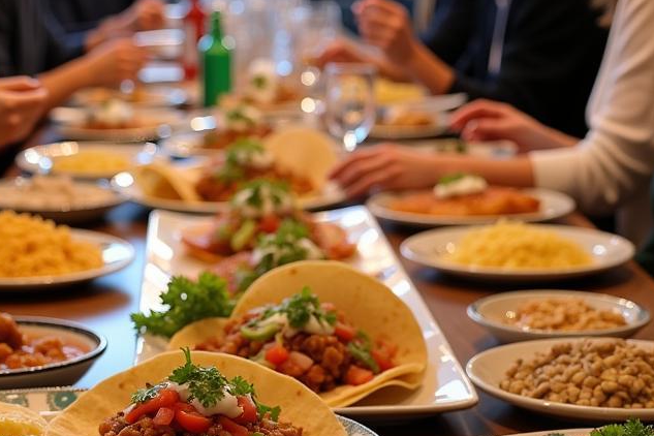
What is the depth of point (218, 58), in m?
5.07
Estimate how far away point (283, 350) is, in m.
2.04
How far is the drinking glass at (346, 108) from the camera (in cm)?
344.1
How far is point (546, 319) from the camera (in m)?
2.26
